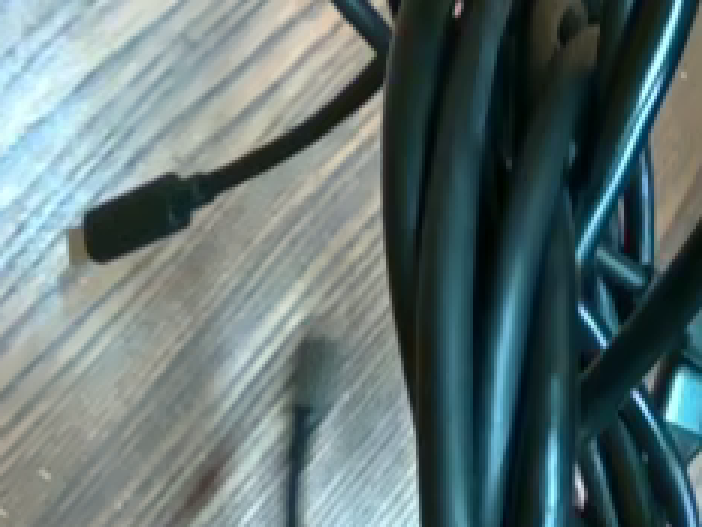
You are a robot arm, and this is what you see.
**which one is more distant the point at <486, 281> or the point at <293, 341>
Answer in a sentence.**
The point at <293, 341>, it's more distant.

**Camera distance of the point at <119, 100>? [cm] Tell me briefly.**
26.6cm.

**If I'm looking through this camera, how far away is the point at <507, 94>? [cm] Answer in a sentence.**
The depth is 8.7cm.

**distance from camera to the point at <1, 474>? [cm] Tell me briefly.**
Depth: 25.3cm.

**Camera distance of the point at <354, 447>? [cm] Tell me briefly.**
Depth: 28.1cm.

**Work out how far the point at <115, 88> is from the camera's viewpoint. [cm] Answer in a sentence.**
I'd say 26.6cm.

